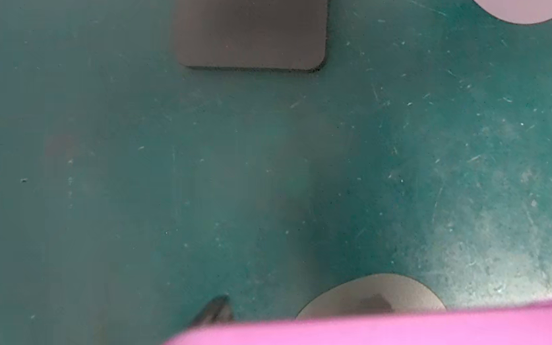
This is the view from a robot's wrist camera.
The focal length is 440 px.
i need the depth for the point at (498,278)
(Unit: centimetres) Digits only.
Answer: 20.0
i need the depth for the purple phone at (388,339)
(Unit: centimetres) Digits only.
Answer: 5.9
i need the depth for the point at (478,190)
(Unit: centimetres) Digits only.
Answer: 19.8
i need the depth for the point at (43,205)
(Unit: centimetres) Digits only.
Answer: 24.2
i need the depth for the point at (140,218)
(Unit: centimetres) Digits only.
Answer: 23.3
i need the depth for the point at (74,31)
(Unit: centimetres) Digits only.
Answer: 23.4
